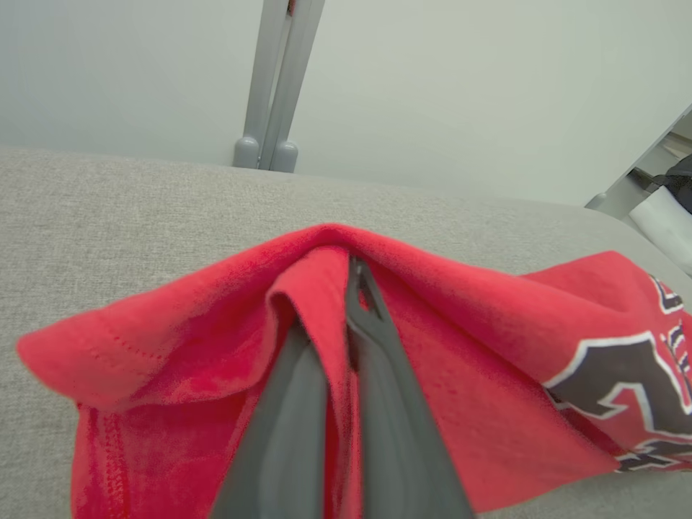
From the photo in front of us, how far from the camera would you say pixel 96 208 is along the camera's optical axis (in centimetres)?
21.7

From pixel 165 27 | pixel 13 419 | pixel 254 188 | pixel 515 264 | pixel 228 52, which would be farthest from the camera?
pixel 228 52

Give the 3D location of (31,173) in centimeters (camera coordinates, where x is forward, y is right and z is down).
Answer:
(22.5, -21.7, -5.9)

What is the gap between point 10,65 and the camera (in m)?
0.400

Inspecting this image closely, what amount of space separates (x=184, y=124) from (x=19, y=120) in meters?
0.220

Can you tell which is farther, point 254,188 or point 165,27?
point 165,27

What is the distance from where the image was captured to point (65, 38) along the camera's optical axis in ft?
1.309

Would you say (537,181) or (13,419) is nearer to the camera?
(13,419)

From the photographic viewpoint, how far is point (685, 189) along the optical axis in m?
1.475

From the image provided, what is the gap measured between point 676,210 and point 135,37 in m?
1.968

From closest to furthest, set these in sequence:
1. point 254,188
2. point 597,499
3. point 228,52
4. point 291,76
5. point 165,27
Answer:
point 597,499 < point 254,188 < point 165,27 < point 228,52 < point 291,76

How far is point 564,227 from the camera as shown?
0.452m

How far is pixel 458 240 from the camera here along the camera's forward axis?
334 millimetres

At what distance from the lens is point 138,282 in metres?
0.190

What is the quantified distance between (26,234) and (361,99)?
517 mm

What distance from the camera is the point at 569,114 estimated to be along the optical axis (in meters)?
0.750

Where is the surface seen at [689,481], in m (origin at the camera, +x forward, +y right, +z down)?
(0.233, 0.229, 0.149)

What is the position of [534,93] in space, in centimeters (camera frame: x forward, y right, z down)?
(67.9, 36.5, -32.3)

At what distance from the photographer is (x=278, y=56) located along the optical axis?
49.9cm

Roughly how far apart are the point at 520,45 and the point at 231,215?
60.9 cm

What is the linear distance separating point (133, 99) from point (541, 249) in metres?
0.565

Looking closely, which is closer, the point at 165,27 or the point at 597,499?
the point at 597,499

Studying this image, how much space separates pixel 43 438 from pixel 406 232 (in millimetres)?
268
